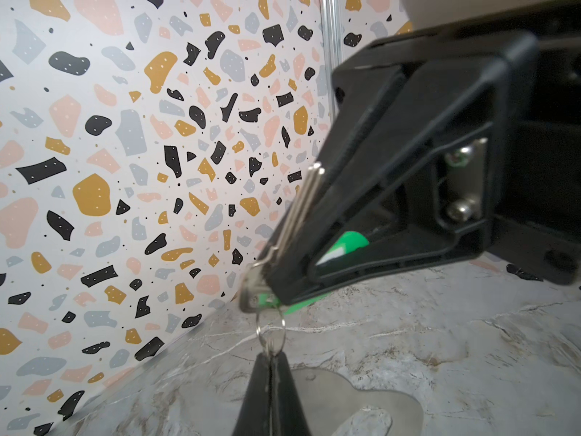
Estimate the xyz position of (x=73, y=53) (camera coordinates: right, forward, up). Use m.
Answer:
(-0.326, 0.346, 0.230)

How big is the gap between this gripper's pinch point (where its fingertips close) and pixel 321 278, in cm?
4.1

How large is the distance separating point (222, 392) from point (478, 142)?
0.477m

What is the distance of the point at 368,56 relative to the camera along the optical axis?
10.3 centimetres

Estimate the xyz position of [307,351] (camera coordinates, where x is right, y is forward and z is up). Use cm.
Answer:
(3.0, 44.6, -23.3)

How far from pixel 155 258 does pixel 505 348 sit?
2.064 ft

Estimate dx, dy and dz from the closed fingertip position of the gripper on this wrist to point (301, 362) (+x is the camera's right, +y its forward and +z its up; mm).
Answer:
(28, 339, -187)

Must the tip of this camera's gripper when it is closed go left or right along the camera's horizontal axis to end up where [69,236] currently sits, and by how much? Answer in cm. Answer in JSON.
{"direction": "left", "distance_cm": 36.1}

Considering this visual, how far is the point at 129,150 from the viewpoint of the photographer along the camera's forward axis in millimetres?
413

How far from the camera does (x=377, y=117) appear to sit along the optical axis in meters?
0.084

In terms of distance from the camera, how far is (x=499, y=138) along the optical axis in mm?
72

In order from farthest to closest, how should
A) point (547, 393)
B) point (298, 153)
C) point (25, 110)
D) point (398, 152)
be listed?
point (298, 153), point (547, 393), point (25, 110), point (398, 152)

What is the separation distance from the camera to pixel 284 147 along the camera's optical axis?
65.1 cm

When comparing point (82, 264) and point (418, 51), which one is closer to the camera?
point (418, 51)

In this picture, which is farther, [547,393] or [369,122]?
[547,393]

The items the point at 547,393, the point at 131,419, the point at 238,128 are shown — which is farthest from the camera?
the point at 238,128

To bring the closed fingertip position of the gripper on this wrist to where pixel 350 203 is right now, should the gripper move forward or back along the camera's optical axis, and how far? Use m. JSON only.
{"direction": "back", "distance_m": 0.017}

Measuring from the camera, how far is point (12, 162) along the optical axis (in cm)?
31.6

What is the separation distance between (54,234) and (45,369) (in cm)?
22.9

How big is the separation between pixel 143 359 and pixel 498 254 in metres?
0.624

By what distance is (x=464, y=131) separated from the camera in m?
0.071

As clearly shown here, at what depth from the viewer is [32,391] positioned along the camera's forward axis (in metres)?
0.366

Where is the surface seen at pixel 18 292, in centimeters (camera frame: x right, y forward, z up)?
(-42.9, 33.8, -10.9)

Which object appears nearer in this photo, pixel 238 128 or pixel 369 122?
pixel 369 122

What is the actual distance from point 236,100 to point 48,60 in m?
0.310

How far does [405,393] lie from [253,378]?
0.395 metres

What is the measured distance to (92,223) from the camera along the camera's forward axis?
1.286 ft
